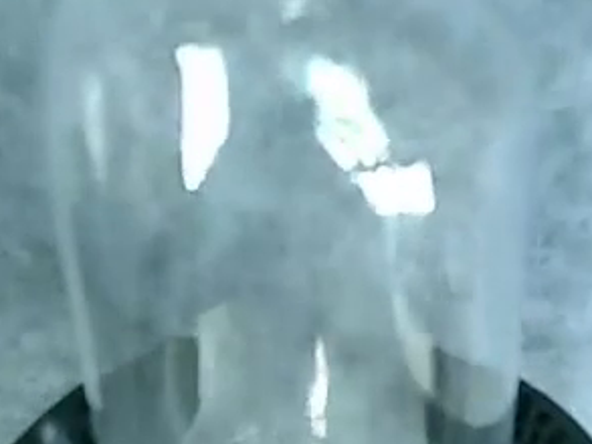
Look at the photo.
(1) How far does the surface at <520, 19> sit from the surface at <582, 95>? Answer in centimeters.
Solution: 1.2
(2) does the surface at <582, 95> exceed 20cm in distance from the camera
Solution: No.
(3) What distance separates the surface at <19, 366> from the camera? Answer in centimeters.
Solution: 13.4
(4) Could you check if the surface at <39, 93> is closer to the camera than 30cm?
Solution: Yes.
